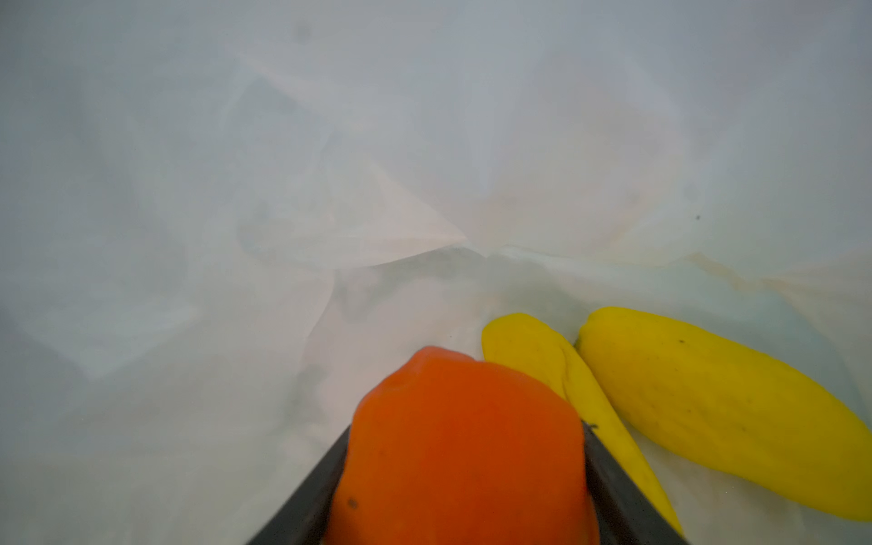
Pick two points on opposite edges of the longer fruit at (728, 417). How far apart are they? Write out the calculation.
Physical size ~ 5.4 cm
Opposite edges: (709, 466), (755, 350)
Size in the image = sqrt((755 - 709)**2 + (466 - 350)**2) = 125 px
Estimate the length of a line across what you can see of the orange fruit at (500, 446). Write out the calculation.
Physical size ~ 5.8 cm
Opposite edges: (349, 446), (583, 446)
Size in the image = 583 - 349 = 234 px
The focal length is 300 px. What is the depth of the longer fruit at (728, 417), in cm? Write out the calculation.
Distance from the camera = focal length * physical size / size in the image = 300 * 5.4 / 125 = 13.0 cm
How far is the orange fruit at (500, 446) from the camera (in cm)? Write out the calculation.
Distance from the camera = focal length * physical size / size in the image = 300 * 5.8 / 234 = 7.4 cm
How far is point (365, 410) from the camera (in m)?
0.08
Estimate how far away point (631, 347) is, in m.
0.15
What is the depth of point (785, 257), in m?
0.20
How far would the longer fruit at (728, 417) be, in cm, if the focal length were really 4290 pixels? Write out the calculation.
Distance from the camera = focal length * physical size / size in the image = 4290 * 5.4 / 125 = 185.3 cm
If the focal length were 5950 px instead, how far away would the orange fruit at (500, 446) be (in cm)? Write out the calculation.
Distance from the camera = focal length * physical size / size in the image = 5950 * 5.8 / 234 = 147.5 cm
